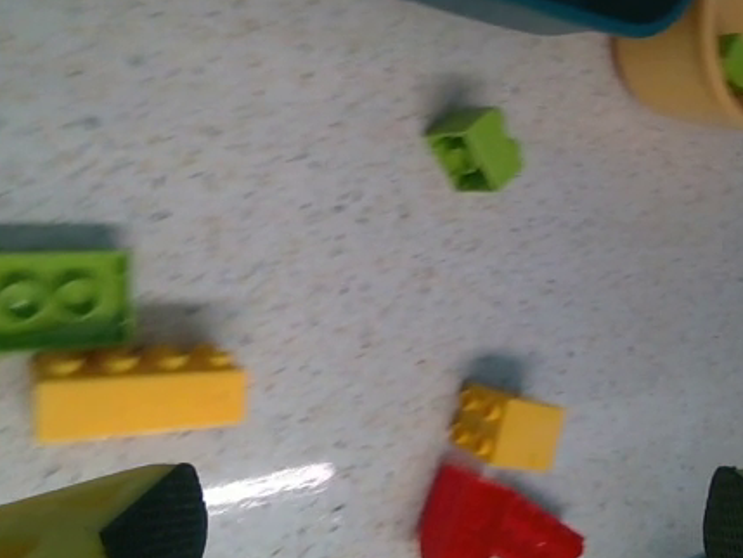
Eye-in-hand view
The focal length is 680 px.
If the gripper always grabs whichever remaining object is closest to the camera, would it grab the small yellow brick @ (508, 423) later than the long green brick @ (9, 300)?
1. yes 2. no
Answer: 1.
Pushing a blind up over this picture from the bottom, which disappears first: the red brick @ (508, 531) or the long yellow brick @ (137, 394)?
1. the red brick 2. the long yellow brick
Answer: 1.
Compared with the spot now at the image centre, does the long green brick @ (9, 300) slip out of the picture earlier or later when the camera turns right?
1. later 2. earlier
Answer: 2.
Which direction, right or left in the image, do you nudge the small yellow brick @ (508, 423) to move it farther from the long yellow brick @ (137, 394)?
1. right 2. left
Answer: 1.
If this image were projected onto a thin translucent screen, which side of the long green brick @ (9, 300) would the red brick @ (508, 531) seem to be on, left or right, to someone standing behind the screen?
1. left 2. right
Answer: 1.
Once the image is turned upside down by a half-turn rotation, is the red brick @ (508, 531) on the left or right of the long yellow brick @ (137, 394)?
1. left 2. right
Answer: 1.
